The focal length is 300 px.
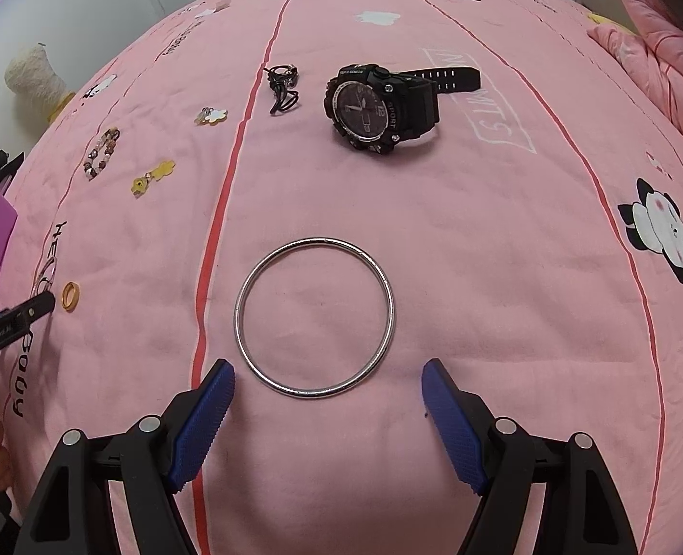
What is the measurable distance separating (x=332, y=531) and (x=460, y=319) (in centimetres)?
10.4

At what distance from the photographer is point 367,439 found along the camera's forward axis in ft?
0.336

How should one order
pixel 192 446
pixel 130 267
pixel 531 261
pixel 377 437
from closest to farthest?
pixel 192 446 → pixel 377 437 → pixel 531 261 → pixel 130 267

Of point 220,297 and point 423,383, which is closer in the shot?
point 423,383

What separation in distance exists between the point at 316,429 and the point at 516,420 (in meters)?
0.084

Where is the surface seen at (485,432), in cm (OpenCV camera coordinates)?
(4.2, 4.3, 6.9)

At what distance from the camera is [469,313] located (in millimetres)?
118

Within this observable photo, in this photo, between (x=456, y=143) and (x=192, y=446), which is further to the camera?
(x=456, y=143)

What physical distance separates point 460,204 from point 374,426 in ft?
0.372

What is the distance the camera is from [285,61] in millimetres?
238

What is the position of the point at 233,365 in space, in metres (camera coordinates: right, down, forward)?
(-0.048, 0.039, 0.120)

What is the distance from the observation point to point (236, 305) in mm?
132

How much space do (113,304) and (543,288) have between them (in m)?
0.240

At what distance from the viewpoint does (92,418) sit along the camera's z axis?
113mm

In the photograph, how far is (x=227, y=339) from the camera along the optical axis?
0.126m

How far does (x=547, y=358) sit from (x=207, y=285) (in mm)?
167

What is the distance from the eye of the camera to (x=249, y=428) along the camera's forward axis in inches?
4.26

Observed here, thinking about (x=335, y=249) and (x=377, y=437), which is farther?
(x=335, y=249)

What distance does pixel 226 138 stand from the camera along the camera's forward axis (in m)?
0.190

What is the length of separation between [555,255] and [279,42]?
35.9cm

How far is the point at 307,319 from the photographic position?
0.126 meters

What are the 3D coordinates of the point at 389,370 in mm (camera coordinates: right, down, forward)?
(19, 37, 113)

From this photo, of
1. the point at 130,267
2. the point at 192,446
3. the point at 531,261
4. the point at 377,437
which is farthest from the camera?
the point at 130,267
